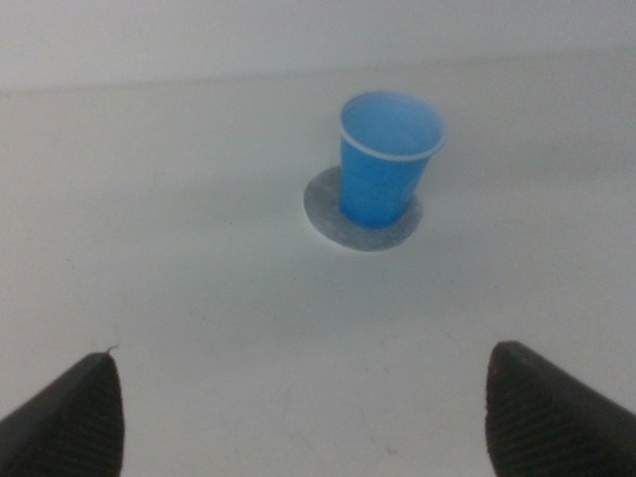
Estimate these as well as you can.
Question: In which direction and by how much should the end effector translate sideways to align with the cup at pixel (391,125)?
Answer: 7.3 cm to the right.

Question: Compute the distance along the gripper's forward axis from the finger tips to the cup at pixel (391,125).
Answer: Around 32.4 cm.

